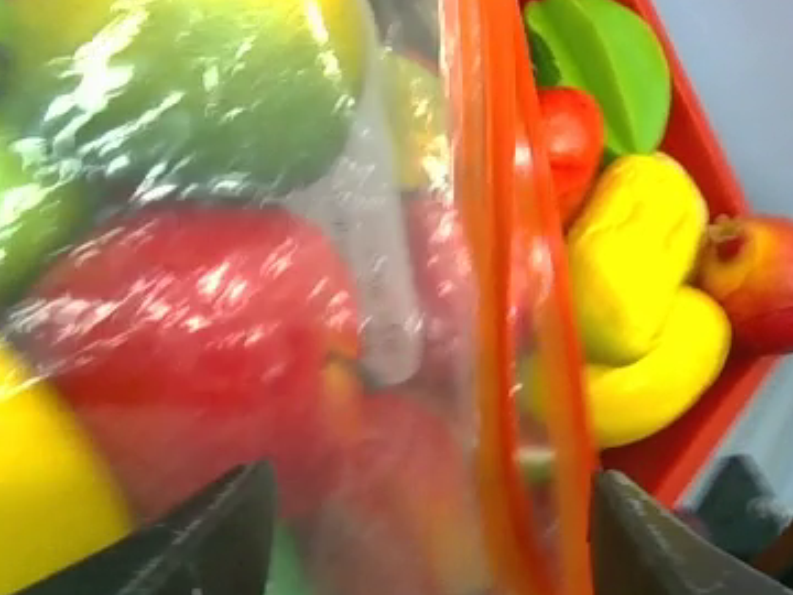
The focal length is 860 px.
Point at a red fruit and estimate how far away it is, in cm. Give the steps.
Pixel: (194, 331)
Edges: (36, 364), (351, 359)
Apparent size = √((351 − 36)² + (364 − 359)²) = 315 px
Actual size ≈ 5.7 cm
Distance = focal length × actual size ÷ apparent size = 860 × 5.7 ÷ 315 = 15.6 cm
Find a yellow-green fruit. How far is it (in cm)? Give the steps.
Pixel: (194, 42)
Edges: (22, 22), (361, 79)
Apparent size = √((361 − 22)² + (79 − 22)²) = 344 px
Actual size ≈ 6.5 cm
Distance = focal length × actual size ÷ apparent size = 860 × 6.5 ÷ 344 = 16.2 cm
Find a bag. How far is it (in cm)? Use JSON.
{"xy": [157, 188], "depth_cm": 16.8}
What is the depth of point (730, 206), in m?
0.425
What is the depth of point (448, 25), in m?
0.174
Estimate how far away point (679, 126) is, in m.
0.428
